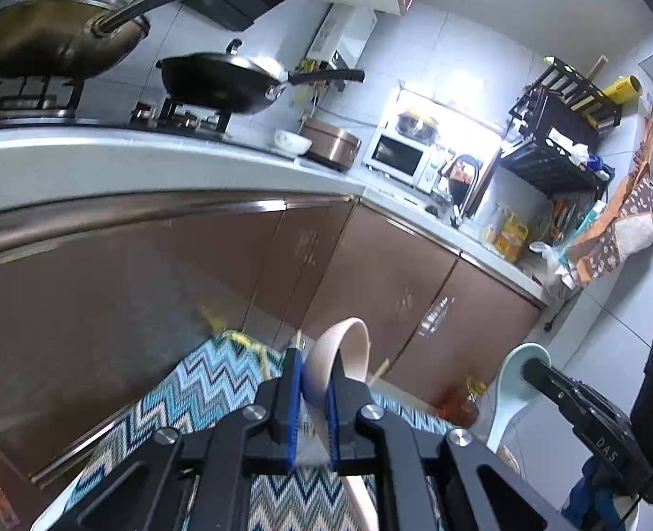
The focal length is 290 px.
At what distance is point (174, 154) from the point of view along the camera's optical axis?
23.5 centimetres

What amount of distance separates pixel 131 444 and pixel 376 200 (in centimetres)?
105.8

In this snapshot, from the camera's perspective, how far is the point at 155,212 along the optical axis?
0.25 meters

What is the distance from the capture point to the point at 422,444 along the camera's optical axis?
68mm

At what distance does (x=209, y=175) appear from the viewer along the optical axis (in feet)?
0.98

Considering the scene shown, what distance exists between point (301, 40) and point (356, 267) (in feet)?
3.69

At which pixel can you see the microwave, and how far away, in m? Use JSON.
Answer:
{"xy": [396, 155], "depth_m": 1.507}

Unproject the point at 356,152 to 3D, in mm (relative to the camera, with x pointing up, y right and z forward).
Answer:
(606, 164, 1456)

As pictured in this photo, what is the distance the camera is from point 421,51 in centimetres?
133.3

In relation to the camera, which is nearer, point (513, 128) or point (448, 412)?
point (448, 412)

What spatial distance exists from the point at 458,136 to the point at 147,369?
175.3cm

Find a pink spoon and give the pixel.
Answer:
(341, 345)

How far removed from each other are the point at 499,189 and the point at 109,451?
182.1cm

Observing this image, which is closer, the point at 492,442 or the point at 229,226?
the point at 492,442

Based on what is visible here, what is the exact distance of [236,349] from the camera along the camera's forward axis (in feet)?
1.68

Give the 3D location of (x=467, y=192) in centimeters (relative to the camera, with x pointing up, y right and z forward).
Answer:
(37.7, 71.8, 131.5)

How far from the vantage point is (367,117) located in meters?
1.53

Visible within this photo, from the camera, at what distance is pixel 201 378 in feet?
1.36

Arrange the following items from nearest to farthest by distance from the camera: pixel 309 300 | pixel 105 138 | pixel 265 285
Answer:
pixel 105 138 < pixel 265 285 < pixel 309 300
